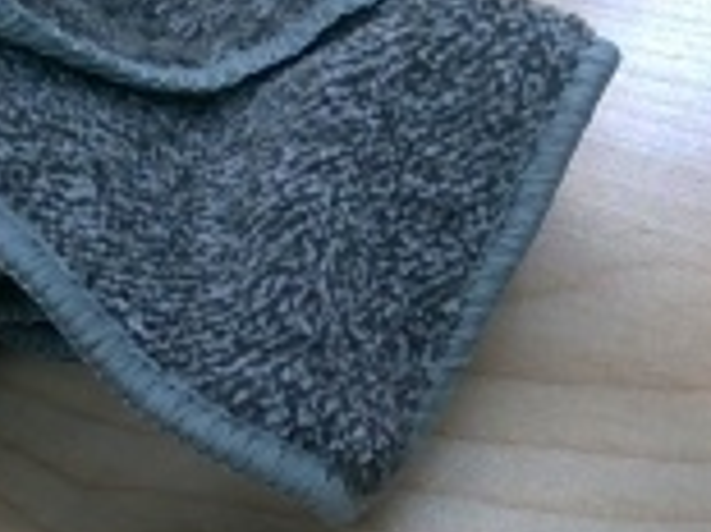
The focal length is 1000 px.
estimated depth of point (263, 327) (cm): 11.9
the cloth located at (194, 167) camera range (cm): 13.9
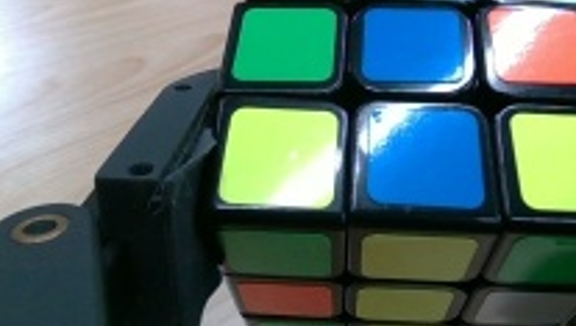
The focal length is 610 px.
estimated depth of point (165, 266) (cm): 7.6
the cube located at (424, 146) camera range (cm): 8.2
